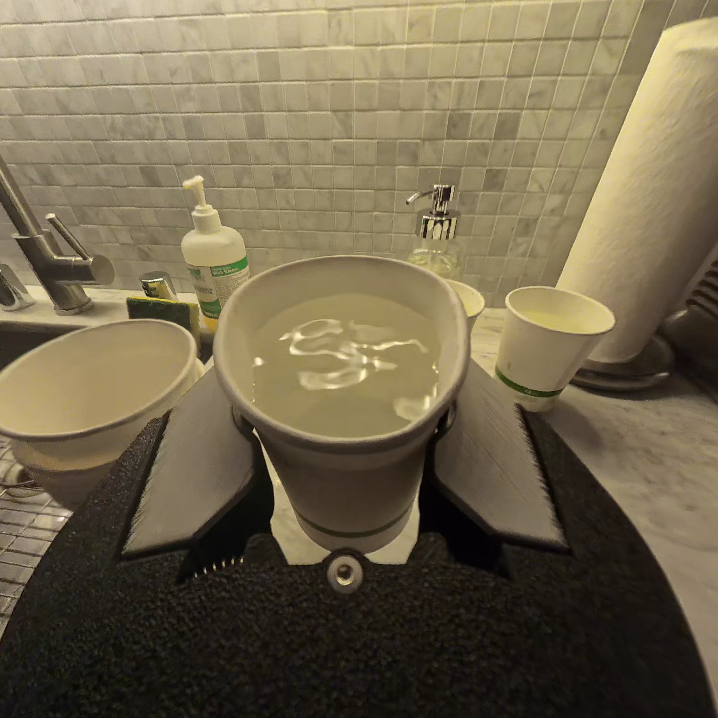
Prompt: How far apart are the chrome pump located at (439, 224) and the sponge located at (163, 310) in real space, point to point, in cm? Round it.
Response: roughly 38 centimetres

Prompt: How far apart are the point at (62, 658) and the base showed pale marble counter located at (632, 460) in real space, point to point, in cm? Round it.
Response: roughly 39 centimetres

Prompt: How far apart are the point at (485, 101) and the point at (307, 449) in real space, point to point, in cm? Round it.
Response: roughly 46 centimetres

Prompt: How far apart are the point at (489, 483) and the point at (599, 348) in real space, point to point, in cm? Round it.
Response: roughly 40 centimetres

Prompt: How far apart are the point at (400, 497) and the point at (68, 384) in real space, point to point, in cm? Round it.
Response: roughly 18 centimetres

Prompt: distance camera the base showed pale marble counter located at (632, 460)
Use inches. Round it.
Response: roughly 12 inches

